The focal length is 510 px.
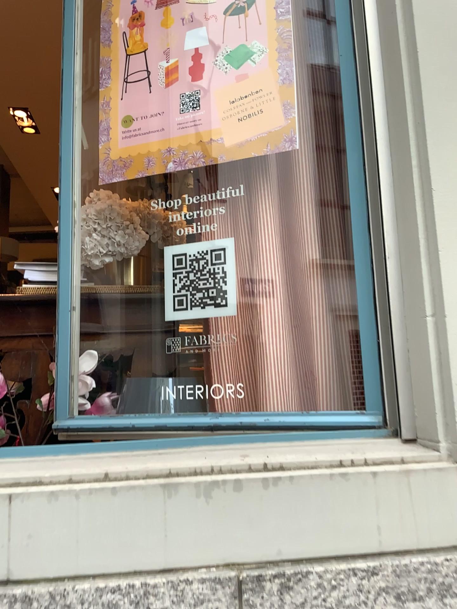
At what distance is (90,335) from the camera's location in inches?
66.9

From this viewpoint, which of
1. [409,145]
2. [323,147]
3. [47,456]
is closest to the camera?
[47,456]

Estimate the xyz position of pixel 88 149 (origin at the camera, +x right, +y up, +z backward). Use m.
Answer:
(-0.45, 0.48, -1.65)

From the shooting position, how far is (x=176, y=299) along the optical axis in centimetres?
137

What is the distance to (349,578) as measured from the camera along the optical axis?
844 mm

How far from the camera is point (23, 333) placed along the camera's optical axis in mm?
1684

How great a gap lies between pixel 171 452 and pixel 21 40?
136 inches

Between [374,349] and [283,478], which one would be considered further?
[374,349]

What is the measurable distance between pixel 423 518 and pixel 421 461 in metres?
0.10

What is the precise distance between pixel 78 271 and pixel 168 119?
57 centimetres

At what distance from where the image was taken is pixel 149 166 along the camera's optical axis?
1465mm

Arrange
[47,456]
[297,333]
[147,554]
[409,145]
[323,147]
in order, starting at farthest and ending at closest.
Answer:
[323,147] → [297,333] → [409,145] → [47,456] → [147,554]

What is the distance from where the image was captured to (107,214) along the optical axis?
1.67 metres

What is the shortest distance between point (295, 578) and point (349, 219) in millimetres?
762

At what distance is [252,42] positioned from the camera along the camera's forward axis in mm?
1410

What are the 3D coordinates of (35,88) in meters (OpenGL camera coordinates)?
(-1.47, 1.61, -3.90)

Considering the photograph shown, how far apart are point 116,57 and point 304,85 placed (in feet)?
1.90

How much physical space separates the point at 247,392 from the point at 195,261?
390 millimetres

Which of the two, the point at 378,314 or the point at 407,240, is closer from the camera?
the point at 407,240

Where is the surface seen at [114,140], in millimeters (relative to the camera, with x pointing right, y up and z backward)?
(-336, 468, -1509)

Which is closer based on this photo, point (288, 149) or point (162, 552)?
point (162, 552)

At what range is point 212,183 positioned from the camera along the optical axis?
1.50 m

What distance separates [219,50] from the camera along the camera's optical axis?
4.72 feet
